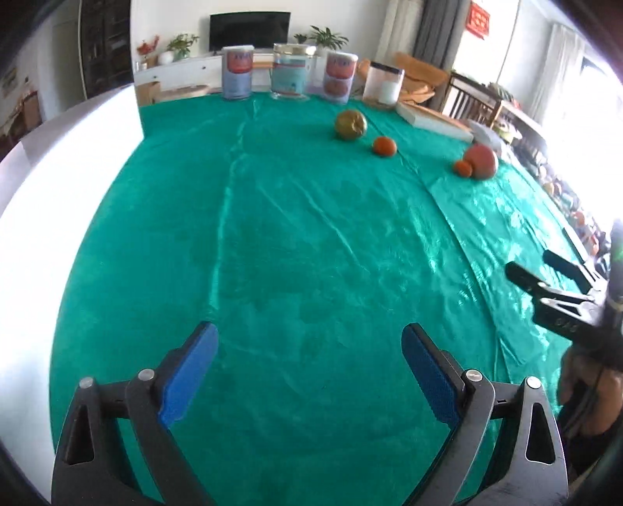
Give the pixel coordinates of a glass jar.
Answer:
(292, 70)

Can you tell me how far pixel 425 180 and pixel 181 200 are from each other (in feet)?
0.986

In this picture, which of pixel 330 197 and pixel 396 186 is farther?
pixel 396 186

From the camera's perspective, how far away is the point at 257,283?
16.7 centimetres

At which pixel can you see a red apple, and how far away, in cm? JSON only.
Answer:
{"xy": [482, 160], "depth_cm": 29.8}

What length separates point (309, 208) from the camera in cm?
22.0

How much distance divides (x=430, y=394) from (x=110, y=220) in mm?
287

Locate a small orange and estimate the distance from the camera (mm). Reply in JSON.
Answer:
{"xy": [384, 146], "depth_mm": 297}

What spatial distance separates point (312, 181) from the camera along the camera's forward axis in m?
0.247

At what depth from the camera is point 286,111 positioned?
0.373m

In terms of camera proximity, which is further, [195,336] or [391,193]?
[391,193]

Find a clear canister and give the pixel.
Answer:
(384, 84)

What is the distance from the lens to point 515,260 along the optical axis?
225mm

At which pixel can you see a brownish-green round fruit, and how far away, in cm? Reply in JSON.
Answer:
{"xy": [351, 123], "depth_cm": 29.8}

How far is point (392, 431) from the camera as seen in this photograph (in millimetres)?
114

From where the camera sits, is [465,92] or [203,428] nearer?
[203,428]

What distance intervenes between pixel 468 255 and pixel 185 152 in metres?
0.357

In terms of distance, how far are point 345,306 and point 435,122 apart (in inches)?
20.07

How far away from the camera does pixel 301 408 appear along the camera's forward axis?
12.0cm

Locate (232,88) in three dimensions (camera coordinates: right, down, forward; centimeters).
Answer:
(-15.3, -33.9, 37.5)

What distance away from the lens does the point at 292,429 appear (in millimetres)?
112

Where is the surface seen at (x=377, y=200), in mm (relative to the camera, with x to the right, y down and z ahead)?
(73, -61, 242)

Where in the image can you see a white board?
(58,175)
